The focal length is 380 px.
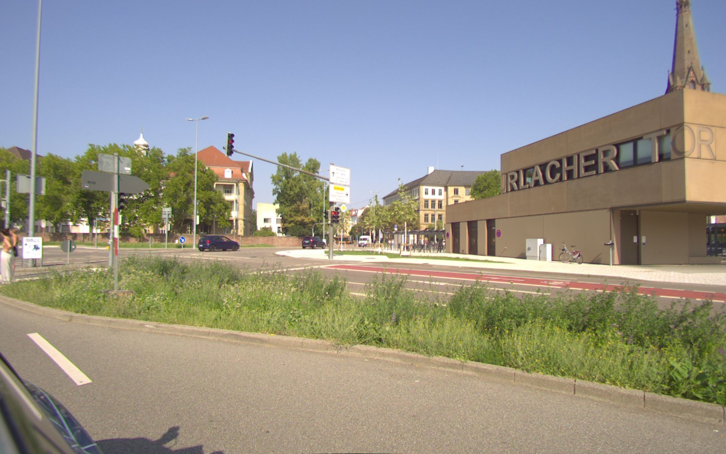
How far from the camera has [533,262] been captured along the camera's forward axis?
2244cm

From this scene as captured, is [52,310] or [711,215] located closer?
[52,310]

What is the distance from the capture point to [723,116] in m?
16.2

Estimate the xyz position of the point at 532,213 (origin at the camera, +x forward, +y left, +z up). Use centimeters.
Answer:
(2476, -1147, 79)

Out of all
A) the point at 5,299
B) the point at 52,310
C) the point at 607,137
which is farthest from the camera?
the point at 607,137

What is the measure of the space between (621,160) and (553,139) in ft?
15.6

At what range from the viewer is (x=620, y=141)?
61.2 feet

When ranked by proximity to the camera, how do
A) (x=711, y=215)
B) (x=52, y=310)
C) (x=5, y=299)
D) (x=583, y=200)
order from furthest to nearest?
(x=711, y=215) > (x=583, y=200) > (x=5, y=299) > (x=52, y=310)

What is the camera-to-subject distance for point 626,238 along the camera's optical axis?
19.3 metres

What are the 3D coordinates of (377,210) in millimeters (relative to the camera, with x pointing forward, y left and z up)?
(35918, -1954, 1437)

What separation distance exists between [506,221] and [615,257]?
8928 millimetres

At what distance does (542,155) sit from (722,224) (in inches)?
789

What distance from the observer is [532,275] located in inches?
602

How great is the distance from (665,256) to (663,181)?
17.9ft

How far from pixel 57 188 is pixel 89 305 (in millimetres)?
80131

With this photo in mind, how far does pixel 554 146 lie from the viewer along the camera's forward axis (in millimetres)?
22935

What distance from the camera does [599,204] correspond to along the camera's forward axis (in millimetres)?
19743

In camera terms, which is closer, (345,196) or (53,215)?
(345,196)

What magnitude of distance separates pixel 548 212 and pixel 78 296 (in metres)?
23.6

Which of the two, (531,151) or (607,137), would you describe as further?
(531,151)

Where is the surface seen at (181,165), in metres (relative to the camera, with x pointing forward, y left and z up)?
(72.21, 33.71, 11.19)

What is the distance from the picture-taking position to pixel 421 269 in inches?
673

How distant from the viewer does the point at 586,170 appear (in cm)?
2076
